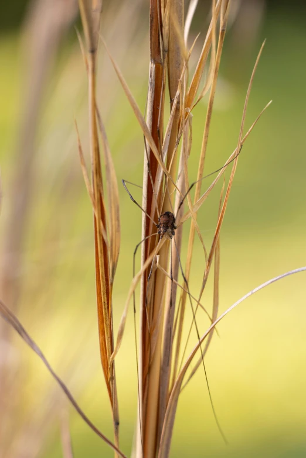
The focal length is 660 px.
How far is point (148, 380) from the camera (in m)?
0.14
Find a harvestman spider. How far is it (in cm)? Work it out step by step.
Location: (169, 234)
Endpoints: (140, 187), (225, 440)
Span in the image = sqrt((225 - 140)^2 + (440 - 187)^2) = 267 px
Actual span: about 5.6 cm
Distance from the camera = focal length * actual span / span in the image = 660 * 5.6 / 267 = 13.8 cm
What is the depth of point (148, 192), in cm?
13.5
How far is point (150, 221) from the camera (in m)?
0.13
